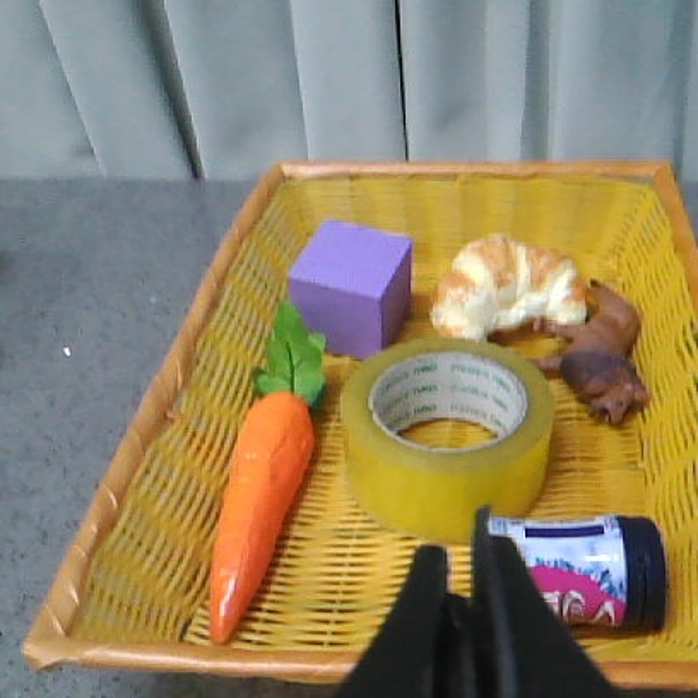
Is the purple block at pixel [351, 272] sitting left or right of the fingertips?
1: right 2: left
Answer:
2
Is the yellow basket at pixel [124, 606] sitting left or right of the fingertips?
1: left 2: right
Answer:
1
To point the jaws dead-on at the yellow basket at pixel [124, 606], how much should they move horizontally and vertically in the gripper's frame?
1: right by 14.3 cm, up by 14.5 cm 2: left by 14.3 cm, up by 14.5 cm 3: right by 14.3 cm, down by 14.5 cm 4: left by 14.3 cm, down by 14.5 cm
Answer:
4
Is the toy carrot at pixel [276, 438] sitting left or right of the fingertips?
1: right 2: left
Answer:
2
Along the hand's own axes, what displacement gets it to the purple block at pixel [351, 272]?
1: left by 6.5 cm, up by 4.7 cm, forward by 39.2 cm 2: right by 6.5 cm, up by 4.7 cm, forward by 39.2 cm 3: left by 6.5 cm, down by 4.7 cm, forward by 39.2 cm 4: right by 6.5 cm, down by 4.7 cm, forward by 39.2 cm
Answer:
3
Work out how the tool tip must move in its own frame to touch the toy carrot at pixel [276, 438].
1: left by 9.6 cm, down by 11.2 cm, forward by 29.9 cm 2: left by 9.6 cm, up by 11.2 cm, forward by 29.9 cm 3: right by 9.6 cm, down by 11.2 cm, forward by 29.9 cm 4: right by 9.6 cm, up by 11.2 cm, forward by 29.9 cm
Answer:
1
